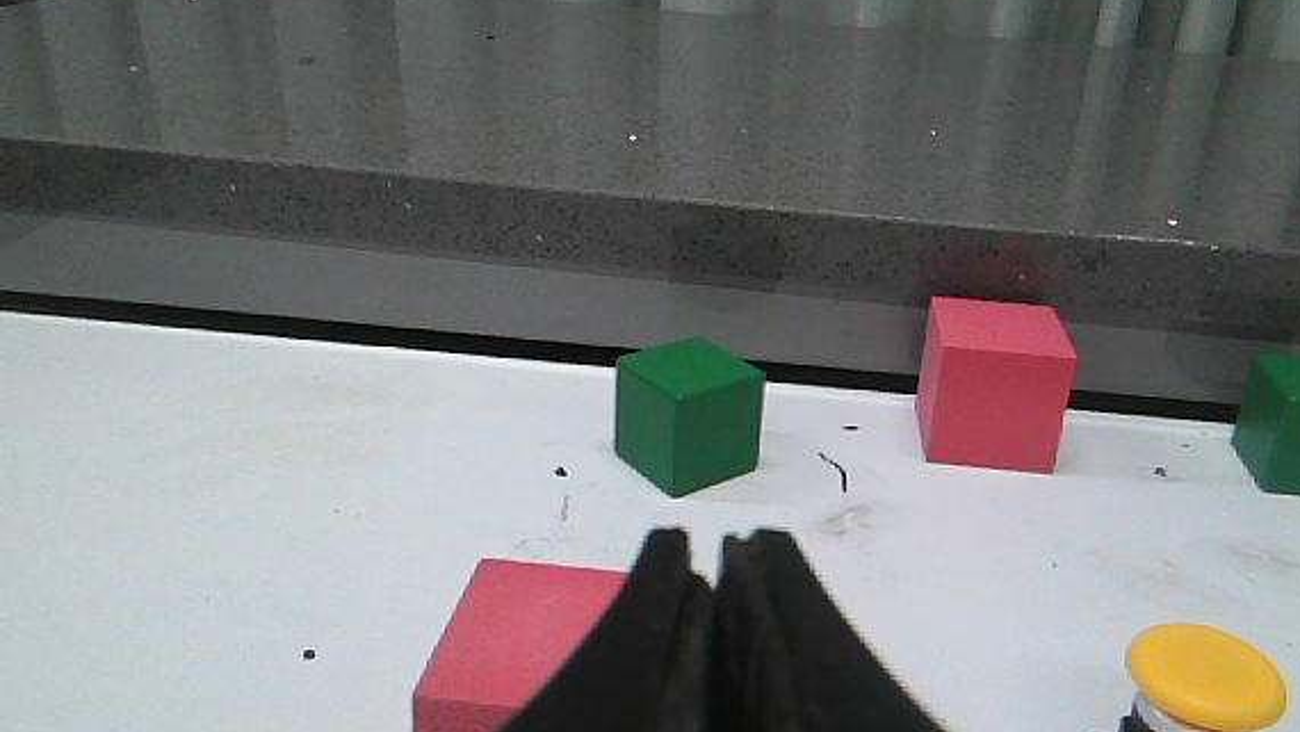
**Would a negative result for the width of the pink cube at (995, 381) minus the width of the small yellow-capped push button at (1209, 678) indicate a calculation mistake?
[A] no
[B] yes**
B

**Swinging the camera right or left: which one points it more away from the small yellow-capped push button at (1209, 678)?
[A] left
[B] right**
A

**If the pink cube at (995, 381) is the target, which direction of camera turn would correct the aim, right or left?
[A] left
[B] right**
B

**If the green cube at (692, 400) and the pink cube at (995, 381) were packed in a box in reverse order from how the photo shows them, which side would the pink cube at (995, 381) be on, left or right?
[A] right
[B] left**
B

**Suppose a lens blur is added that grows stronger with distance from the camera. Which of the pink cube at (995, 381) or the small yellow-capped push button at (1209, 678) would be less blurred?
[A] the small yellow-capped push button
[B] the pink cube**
A

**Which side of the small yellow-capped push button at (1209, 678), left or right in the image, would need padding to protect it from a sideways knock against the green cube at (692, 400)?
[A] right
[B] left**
B

